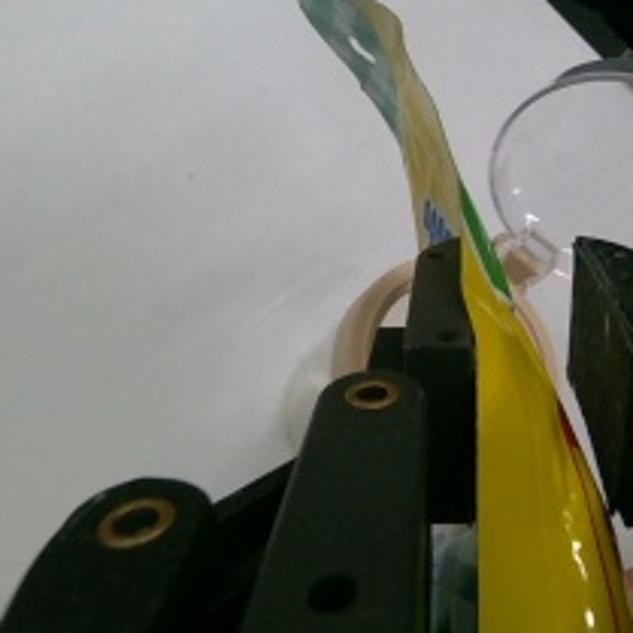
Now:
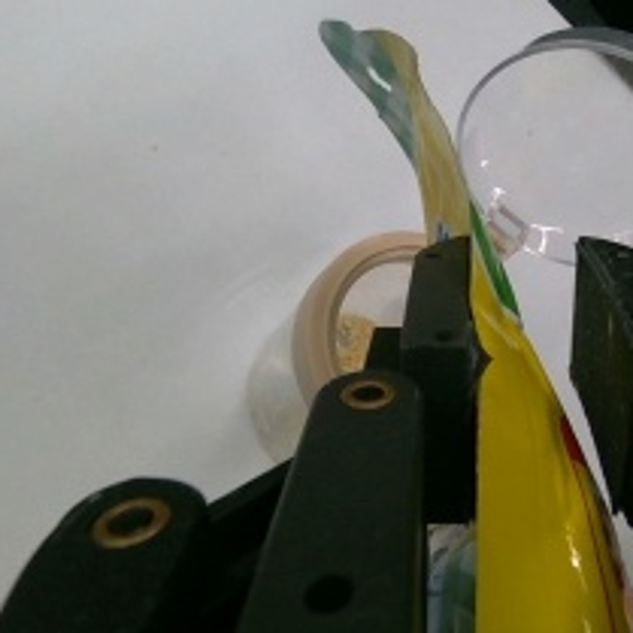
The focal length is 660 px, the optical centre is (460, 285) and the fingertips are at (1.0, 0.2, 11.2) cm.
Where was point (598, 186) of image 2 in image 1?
[629, 212]
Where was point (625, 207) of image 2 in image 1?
out of view
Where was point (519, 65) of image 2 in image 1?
[551, 97]
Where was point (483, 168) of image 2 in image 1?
[515, 195]
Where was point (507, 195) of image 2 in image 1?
[539, 221]
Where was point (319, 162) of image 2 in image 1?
[349, 186]
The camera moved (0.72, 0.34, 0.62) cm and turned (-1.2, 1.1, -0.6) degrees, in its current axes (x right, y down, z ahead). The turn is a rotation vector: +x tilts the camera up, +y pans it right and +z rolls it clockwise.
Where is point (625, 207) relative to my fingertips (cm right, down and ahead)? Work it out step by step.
Match in image 1: out of view, so can't triangulate
Estimated depth ≈ 21.4 cm
Right of the camera = (x − centre x) × depth ÷ focal length = (625 − 460) × 21.4 ÷ 660 = 5.3 cm
Down from the camera = (y − centre y) × depth ÷ focal length = (207 − 285) × 21.4 ÷ 660 = -2.5 cm
Offset = (right, down, depth) − fingertips = (5.3, -2.5, 21.4) − (1.0, 0.2, 11.2) = (4.3, -2.7, 10.2) cm
Would the fingertips close on that exact spot? no
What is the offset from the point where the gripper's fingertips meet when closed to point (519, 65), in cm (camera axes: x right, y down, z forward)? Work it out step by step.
Match in image 1: (551, 97)
Lens distortion: small
Corrected for the turn = (551, 97) rotated by (1.2, -1.1, 0.6) degrees = (541, 83)
Shift in x = 541 − 519 = 22 px
Pixels from centre = 541 − 460 = 81 px
Depth = (focal length × move right − pixels from centre × move ahead) ÷ shift = (660 × 0.72 − 81 × 0.62) ÷ 22 = (475.2 − 50.22) ÷ 22 = 424.98 ÷ 22 = 19.3 cm
Right of the camera = (x − centre x) × depth ÷ focal length = (519 − 460) × 19.3 ÷ 660 = 1.7 cm
Down from the camera = (y − centre y) × depth ÷ focal length = (65 − 285) × 19.3 ÷ 660 = -6.4 cm
Offset = (right, down, depth) − fingertips = (1.7, -6.4, 19.3) − (1.0, 0.2, 11.2) = (0.7, -6.6, 8.1) cm
Would the fingertips close on that exact spot? no
